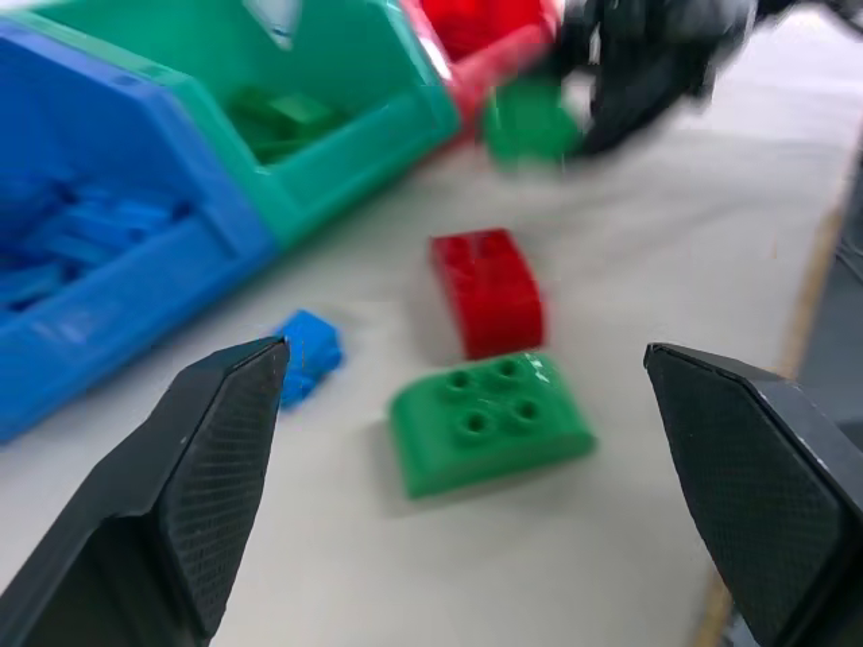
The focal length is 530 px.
The green block at column 502, row 417: how long (centimeters)? Return JSON.

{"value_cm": 5.5}

Could you work out the distance between the red block at column 480, row 266 and the small blue block at column 313, row 337 (centimeters)? Return JSON.

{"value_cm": 6.9}

Which is the closer of the two, the green block at column 502, row 417 or the red block at column 480, row 266? Return JSON.

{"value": "green block"}

How wide is the green block at column 502, row 417, for grasping purposes (centimeters)? Return JSON.

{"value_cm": 3.5}

